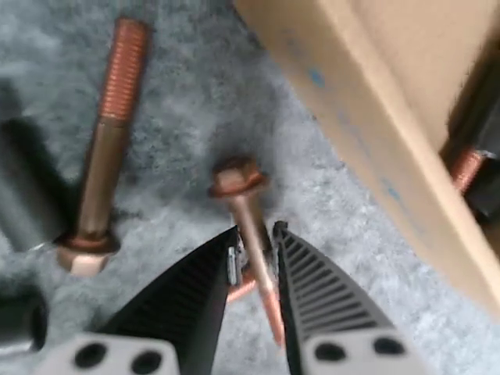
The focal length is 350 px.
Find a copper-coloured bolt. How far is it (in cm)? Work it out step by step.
Position in the image: (83, 251)
Edge pixels: (80, 275), (145, 24)
Apparent size = √((145 − 80)² + (275 − 24)²) = 259 px
Actual size ≈ 8.3 cm
Depth = focal length × actual size / apparent size = 350 × 8.3 / 259 = 11.2 cm
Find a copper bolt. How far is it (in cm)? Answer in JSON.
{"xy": [466, 168], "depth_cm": 13.5}
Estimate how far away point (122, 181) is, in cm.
11.9
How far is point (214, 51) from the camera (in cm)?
11.2
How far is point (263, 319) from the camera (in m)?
0.149
